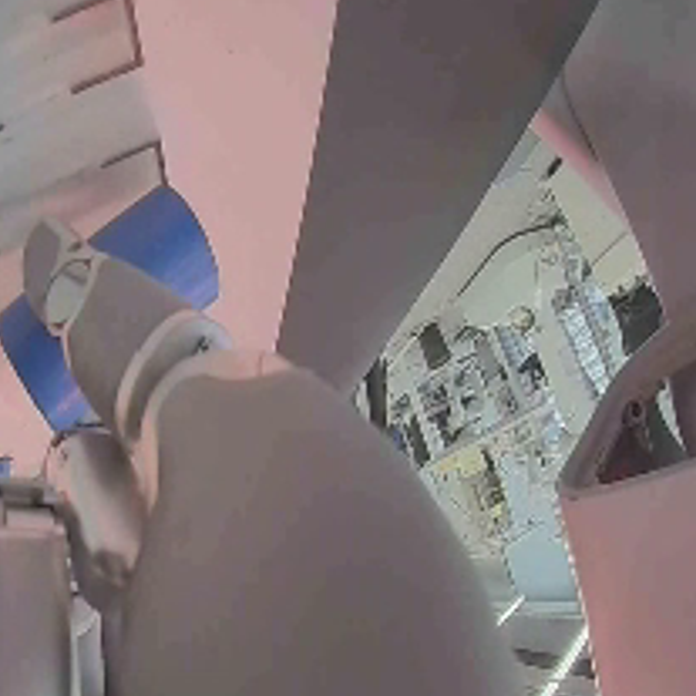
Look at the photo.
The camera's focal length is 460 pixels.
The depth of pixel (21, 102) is 3.3 inches.
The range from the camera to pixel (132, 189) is 4.7 inches.
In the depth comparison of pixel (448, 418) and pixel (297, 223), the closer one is pixel (297, 223).
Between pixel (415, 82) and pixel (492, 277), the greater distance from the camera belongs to pixel (492, 277).
